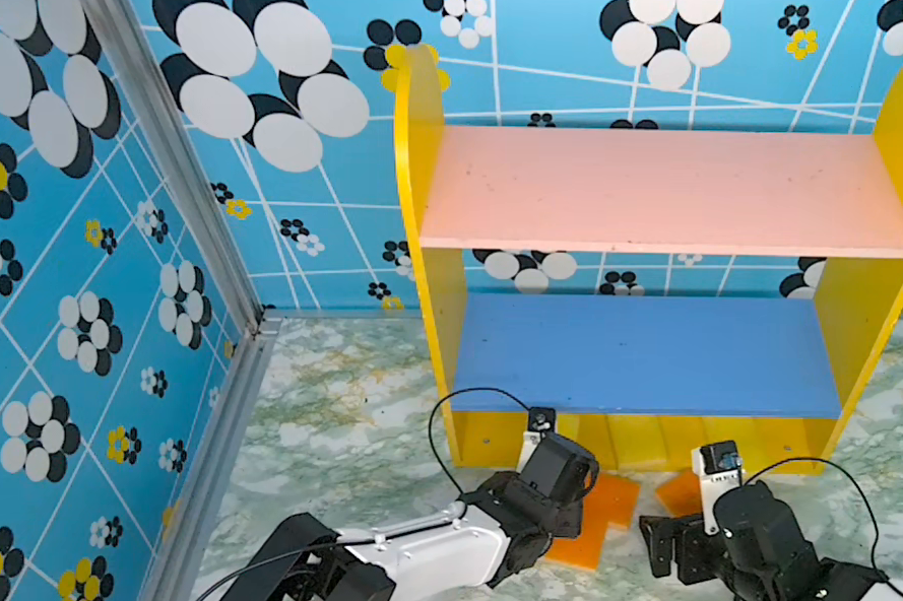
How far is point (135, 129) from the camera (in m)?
0.954
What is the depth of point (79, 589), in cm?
85.5
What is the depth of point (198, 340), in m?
1.130
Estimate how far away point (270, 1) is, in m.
0.884
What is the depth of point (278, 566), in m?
0.499
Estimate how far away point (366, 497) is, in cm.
101.5
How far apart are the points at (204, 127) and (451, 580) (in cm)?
75.3
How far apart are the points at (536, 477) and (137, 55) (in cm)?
71.1
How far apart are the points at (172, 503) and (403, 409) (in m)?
0.344
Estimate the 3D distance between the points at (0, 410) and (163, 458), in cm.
30.2
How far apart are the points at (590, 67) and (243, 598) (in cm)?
75.6
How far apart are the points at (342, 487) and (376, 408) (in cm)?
13.6
